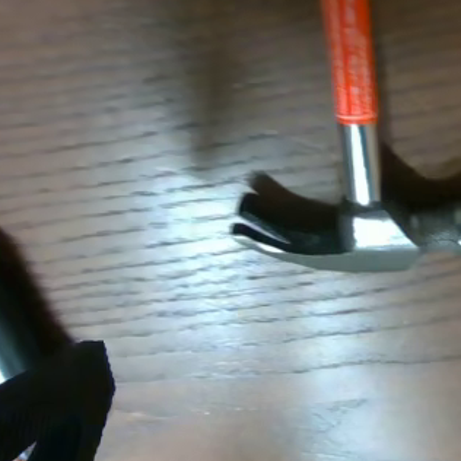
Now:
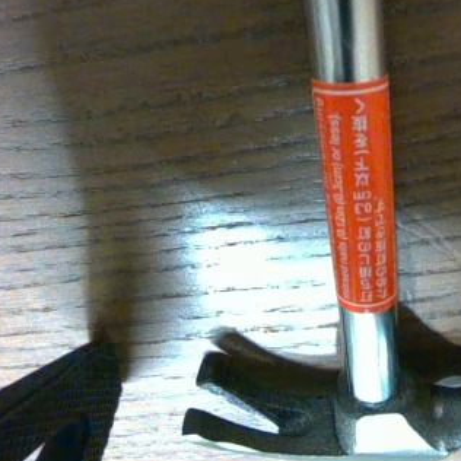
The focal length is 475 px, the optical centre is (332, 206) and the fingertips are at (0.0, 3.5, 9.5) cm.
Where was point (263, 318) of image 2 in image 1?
[284, 161]
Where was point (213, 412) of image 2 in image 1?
[252, 227]
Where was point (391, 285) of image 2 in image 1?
[374, 105]
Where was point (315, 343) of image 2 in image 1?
[323, 181]
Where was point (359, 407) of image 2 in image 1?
[356, 208]
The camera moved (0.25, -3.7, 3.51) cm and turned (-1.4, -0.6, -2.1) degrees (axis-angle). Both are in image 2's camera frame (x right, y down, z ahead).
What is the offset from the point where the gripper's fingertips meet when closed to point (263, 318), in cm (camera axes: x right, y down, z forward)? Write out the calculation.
In image 1: (284, 161)
Lens distortion: small
With the camera's turn undone = (284, 161) rotated by (1.4, 0.6, 2.1) degrees = (291, 148)
Parallax in y = 148 - 318 = -170 px
Pixels from centre = 148 - 206 = -58 px
Depth = (focal length · move down - pixels from centre · move ahead) / parallax = (475 · (-3.7) - (-58) · 3.51) / (-170) = (-1757.5 - (-203.58)) / (-170) = -1553.92 / (-170) = 9.1 cm
Right of the camera = (x - centre x) · depth / focal length = (263 - 332) · 9.1 / 475 = -1.3 cm
Down from the camera = (y - centre y) · depth / focal length = (318 - 206) · 9.1 / 475 = 2.1 cm
Offset = (right, down, depth) - fingertips = (-1.3, 2.1, 9.1) - (0.0, 3.5, 9.5) = (-1.3, -1.4, -0.4) cm
If I closed now, would that point be between the fingertips? maybe
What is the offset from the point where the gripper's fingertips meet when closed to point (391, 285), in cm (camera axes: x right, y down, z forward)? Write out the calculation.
In image 1: (374, 105)
Lens distortion: small
With the camera's turn undone = (374, 105) rotated by (1.4, 0.6, 2.1) degrees = (383, 94)
Parallax in y = 94 - 285 = -191 px
Pixels from centre = 94 - 206 = -112 px
Depth = (focal length · move down - pixels from centre · move ahead) / parallax = (475 · (-3.7) - (-112) · 3.51) / (-191) = (-1757.5 - (-393.12)) / (-191) = -1364.38 / (-191) = 7.1 cm
Right of the camera = (x - centre x) · depth / focal length = (391 - 332) · 7.1 / 475 = 0.9 cm
Down from the camera = (y - centre y) · depth / focal length = (285 - 206) · 7.1 / 475 = 1.2 cm
Offset = (right, down, depth) - fingertips = (0.9, 1.2, 7.1) - (0.0, 3.5, 9.5) = (0.9, -2.3, -2.4) cm
If I closed now, would that point be between the fingertips? no
